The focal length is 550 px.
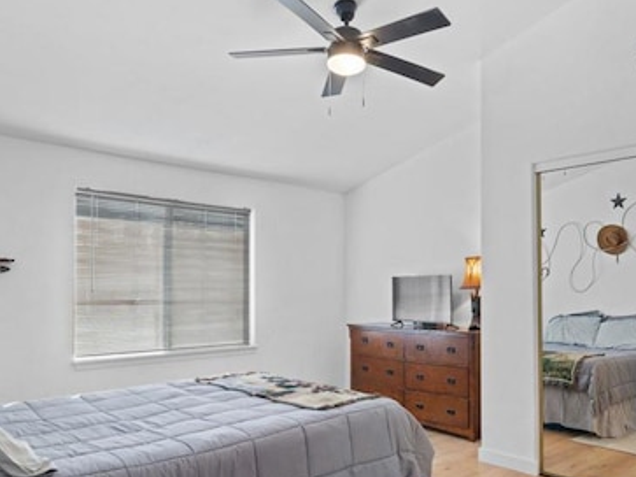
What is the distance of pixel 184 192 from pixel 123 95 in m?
1.34

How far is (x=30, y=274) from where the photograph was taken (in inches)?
170

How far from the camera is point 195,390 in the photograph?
10.1ft

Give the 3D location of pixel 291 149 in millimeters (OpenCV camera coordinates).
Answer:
(-204, -764, 4983)

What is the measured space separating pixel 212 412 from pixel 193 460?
541 mm

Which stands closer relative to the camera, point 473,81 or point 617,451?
point 617,451

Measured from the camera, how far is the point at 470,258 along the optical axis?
459cm

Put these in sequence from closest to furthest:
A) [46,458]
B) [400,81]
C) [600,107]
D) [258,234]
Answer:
1. [46,458]
2. [600,107]
3. [400,81]
4. [258,234]

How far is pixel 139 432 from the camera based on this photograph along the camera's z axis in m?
2.32

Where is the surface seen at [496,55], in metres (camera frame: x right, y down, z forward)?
(1.26, -1.27, 3.82)

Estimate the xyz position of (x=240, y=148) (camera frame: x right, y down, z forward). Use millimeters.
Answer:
(-620, -745, 4837)

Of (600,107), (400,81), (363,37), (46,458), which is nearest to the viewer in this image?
(46,458)

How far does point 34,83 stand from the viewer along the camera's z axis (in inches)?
144

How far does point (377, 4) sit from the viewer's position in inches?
127

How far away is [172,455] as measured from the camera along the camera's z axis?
6.68 feet

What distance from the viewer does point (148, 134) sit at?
443cm

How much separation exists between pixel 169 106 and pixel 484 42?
221 centimetres

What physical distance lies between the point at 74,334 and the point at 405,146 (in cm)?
322

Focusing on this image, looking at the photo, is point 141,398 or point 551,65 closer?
point 141,398

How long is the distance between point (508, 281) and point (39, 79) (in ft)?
10.5

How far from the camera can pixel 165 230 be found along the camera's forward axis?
199 inches

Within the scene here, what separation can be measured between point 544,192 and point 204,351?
3252mm

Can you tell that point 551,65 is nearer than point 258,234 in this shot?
Yes
